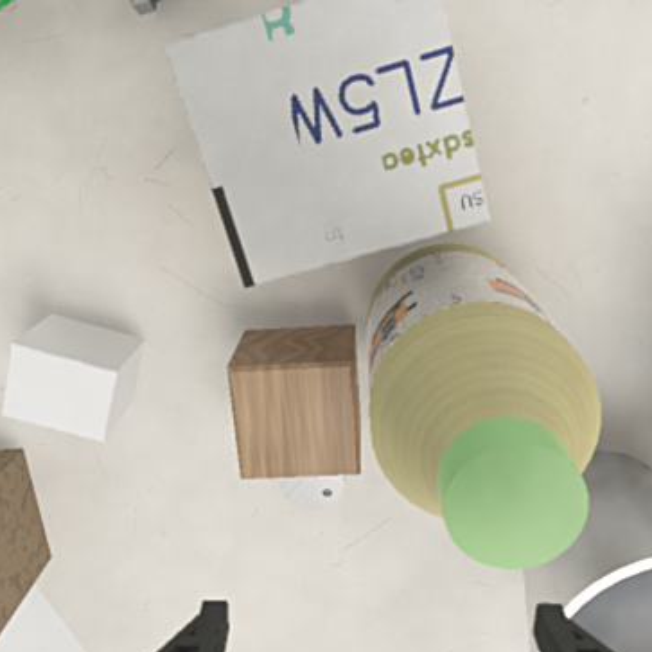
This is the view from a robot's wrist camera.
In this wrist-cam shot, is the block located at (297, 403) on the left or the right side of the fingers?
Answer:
Left for the block located at (297, 403).
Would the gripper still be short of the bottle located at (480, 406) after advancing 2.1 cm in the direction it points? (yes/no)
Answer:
yes
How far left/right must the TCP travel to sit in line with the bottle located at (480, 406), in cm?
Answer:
2.4 cm to the right, approximately.
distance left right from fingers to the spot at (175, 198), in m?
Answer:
Best guess: 0.066 m to the left.
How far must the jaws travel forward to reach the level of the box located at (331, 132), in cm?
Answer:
It's 9.4 cm.
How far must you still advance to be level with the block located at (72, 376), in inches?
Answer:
It's 4.8 in.
